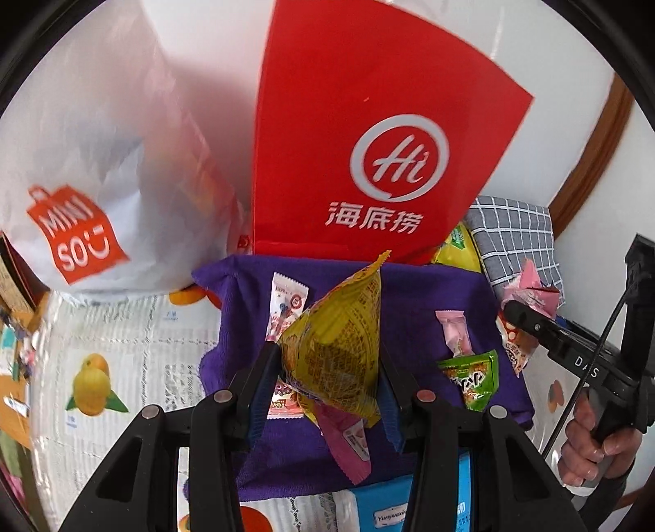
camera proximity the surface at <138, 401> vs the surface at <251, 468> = surface at <251, 468>
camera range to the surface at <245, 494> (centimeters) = 11.7
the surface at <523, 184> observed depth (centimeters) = 34.1
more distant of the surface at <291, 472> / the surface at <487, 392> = surface at <487, 392>
